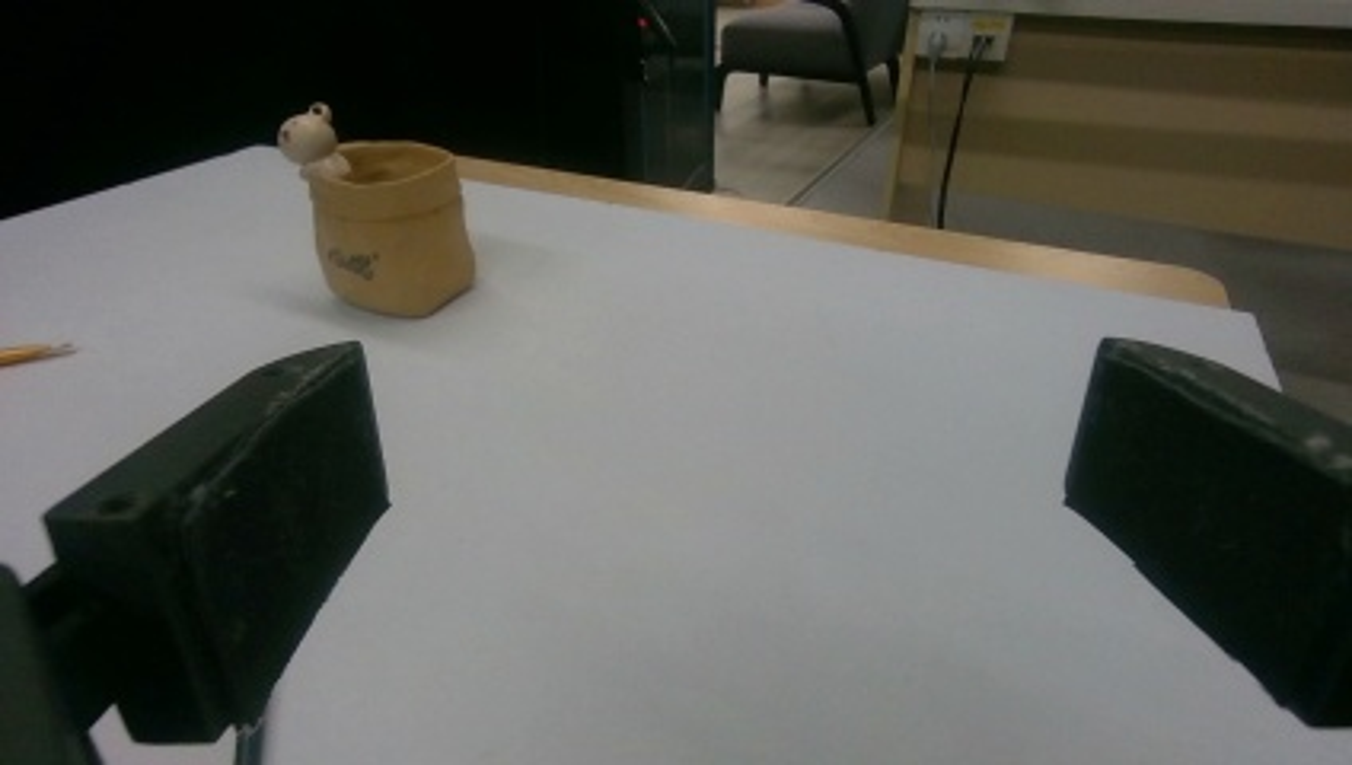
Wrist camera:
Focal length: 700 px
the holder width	7.9 centimetres.
